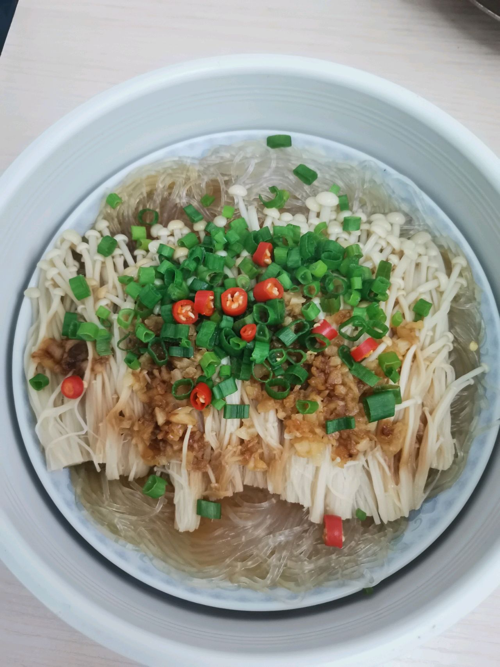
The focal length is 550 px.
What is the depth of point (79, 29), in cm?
27.9
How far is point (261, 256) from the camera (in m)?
0.236
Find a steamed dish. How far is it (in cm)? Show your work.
Location: (255, 365)
Endpoints: (29, 295), (472, 419)
Span in pixels = sqrt((472 - 29)^2 + (419 - 295)^2) = 460 px
Actual span: about 19.5 cm
Distance from the camera = focal length * actual span / span in pixels = 550 * 19.5 / 460 = 23.3 cm
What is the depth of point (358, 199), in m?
0.263
